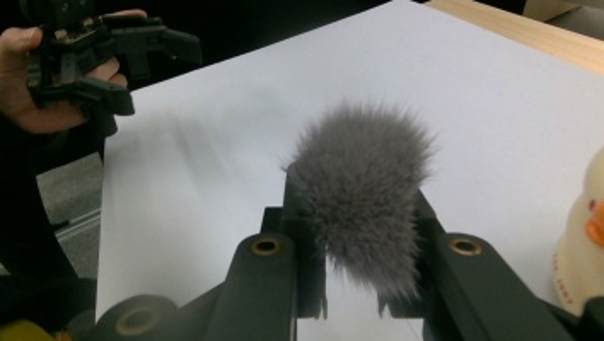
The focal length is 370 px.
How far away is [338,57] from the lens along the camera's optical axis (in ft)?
1.625

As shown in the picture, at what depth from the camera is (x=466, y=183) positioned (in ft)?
0.954

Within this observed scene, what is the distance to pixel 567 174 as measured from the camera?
27.7 centimetres

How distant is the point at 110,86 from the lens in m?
0.265

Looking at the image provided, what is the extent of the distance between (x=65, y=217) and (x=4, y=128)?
4.200 feet

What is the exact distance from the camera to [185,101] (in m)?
0.491

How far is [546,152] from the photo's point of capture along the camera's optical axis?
0.297 meters

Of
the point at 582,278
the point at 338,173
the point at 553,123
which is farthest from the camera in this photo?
the point at 553,123

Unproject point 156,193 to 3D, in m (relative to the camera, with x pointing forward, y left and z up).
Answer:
(0.362, 0.141, -0.022)

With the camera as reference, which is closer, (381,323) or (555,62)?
(381,323)

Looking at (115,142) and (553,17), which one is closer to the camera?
(115,142)

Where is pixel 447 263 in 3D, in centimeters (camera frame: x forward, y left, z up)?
(6.6, -2.6, -1.7)

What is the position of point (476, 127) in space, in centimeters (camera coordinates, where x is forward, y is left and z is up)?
(33.8, -16.2, 4.0)

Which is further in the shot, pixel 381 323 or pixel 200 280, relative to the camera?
pixel 200 280

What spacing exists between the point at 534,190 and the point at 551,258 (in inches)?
2.38

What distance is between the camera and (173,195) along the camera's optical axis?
35.3 cm

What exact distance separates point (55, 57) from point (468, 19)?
0.535 m

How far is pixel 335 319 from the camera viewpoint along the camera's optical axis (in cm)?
23.3

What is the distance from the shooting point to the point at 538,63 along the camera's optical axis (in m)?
0.392

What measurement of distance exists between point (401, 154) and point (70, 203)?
5.595ft

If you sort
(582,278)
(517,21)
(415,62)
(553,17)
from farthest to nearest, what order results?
1. (553,17)
2. (517,21)
3. (415,62)
4. (582,278)

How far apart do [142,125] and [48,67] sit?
0.178 m

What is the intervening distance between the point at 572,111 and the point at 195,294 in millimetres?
357
